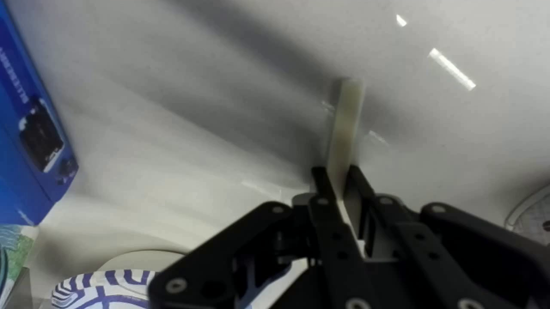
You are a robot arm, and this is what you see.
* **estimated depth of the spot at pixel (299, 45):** 12.3 cm
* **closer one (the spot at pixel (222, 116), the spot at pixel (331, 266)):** The spot at pixel (331, 266)
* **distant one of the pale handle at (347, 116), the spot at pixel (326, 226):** The pale handle at (347, 116)
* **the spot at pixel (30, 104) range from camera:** 13.0 cm
